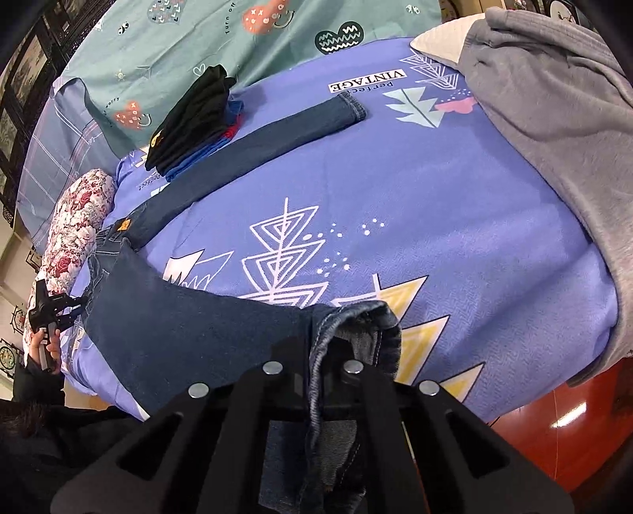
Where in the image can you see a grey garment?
(554,138)

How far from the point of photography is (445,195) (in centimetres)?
20.4

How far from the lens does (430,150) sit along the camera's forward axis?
0.25 metres

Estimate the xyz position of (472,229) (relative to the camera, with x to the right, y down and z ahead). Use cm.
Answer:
(12.7, -2.3, 16.4)

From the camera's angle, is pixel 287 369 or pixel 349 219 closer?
pixel 287 369

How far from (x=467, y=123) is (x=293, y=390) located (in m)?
0.38

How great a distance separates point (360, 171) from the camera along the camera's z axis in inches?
10.76

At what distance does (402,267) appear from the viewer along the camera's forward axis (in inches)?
6.85

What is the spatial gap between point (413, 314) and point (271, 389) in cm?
10.5

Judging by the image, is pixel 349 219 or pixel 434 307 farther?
pixel 349 219

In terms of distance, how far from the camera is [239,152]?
1.327 ft

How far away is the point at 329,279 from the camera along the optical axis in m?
0.20

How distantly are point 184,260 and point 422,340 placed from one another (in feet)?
1.01

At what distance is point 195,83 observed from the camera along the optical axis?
0.43 metres

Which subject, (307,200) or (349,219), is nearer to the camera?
(349,219)

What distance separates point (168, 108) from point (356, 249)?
0.82m

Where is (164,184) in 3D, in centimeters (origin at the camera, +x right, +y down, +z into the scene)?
(-38.5, -19.2, 52.4)

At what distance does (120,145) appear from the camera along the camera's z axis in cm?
66.9

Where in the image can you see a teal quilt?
(198, 40)

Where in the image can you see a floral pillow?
(75, 233)
